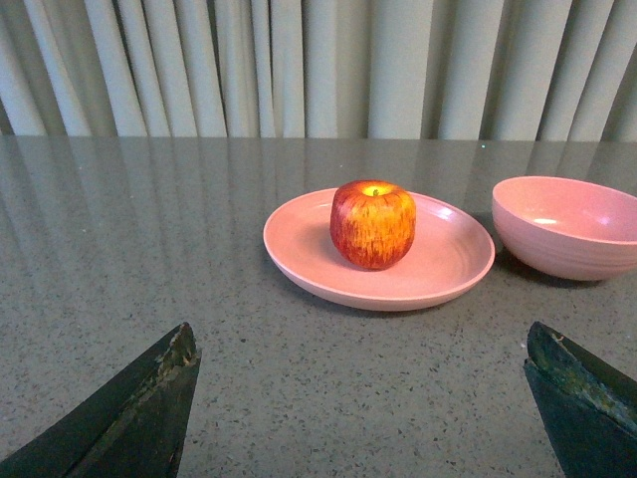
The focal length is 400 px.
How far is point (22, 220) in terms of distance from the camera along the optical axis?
1.368ft

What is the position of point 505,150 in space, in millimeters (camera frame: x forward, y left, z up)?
(665, -315, 158)

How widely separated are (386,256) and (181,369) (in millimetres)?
239

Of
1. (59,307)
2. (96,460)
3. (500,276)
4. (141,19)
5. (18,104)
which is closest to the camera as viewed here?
(96,460)

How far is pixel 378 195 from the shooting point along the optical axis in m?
0.308

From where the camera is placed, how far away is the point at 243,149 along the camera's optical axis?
2.107ft

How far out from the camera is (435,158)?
0.627 meters

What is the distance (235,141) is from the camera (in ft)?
2.229

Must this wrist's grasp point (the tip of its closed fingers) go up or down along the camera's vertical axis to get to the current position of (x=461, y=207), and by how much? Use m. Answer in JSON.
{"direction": "up", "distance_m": 0.065}

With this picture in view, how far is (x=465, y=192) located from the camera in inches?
19.95

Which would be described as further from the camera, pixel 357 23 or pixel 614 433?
pixel 357 23

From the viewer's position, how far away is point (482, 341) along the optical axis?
0.884ft

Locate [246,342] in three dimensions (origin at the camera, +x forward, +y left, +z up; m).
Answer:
(0.265, 0.048, -0.065)

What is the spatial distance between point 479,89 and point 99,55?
635 millimetres

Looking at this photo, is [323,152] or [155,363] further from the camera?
[323,152]

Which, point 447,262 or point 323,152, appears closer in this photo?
point 447,262

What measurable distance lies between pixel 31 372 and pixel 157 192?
0.286 meters

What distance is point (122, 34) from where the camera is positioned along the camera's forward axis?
63.4 centimetres

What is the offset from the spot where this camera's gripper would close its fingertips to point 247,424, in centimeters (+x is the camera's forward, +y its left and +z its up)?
(10.9, 4.7, -7.4)

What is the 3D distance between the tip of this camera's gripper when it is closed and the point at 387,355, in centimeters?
16.7

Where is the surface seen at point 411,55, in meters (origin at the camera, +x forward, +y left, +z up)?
(0.646, -0.153, 0.310)

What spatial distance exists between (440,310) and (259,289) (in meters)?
0.140

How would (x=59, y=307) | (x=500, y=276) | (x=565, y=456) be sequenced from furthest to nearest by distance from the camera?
(x=500, y=276) > (x=59, y=307) > (x=565, y=456)

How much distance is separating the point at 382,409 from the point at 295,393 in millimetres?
50

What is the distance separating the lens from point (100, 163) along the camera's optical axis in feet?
1.906

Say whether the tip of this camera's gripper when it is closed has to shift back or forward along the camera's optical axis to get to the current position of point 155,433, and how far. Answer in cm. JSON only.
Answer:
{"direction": "back", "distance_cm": 2.3}

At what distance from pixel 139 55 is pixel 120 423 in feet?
2.316
